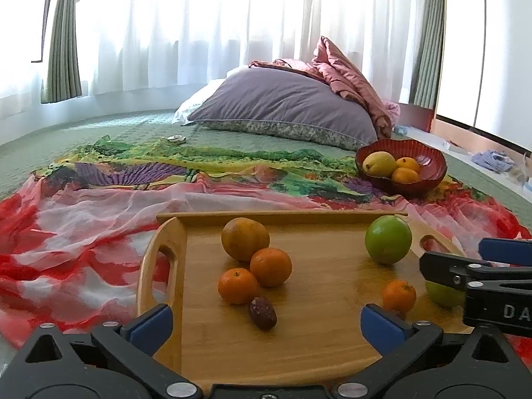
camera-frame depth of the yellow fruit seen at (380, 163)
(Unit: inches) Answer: 23
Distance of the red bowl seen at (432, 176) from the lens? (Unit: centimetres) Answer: 57
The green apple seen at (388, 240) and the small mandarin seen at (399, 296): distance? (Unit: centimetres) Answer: 8
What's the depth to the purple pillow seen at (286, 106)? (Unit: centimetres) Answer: 91
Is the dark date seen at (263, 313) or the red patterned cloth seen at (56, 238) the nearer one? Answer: dark date
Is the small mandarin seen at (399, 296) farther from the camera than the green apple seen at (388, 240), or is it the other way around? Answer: green apple
